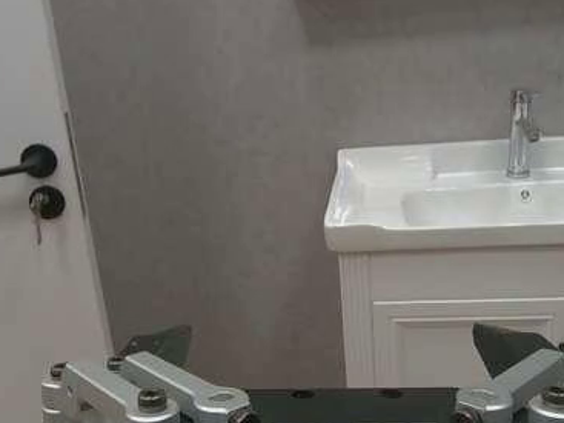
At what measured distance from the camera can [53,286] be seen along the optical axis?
98.8 centimetres

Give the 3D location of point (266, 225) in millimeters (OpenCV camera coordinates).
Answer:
(-37, 33, 1507)

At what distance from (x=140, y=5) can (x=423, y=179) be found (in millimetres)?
761

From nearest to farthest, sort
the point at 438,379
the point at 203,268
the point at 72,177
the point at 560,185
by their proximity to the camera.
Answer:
the point at 72,177 < the point at 438,379 < the point at 560,185 < the point at 203,268

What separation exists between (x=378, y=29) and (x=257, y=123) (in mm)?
352

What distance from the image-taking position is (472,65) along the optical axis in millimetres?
1322

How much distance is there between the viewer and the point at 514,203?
49.94 inches

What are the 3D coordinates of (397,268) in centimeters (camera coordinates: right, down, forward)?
(19.1, 9.4, 100.0)

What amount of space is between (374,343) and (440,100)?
604 millimetres

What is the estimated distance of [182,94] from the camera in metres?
1.439

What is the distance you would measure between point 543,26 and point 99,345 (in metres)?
1.100

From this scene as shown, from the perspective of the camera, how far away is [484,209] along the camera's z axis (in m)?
1.277

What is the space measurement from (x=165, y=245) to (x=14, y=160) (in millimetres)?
663

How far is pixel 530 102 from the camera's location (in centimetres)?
124.6

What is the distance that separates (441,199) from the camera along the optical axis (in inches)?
50.82

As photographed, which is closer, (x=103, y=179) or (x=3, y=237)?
(x=3, y=237)

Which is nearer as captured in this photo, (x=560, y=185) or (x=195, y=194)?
(x=560, y=185)

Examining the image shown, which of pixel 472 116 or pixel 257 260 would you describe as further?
pixel 257 260

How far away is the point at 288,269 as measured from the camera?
1.535 metres

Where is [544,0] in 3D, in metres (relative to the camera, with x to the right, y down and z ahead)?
(0.564, -0.452, 1.261)

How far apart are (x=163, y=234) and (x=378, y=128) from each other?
605 millimetres

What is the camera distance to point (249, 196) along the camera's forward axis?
149.0cm

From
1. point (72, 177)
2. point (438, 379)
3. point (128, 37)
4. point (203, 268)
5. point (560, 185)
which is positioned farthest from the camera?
point (203, 268)
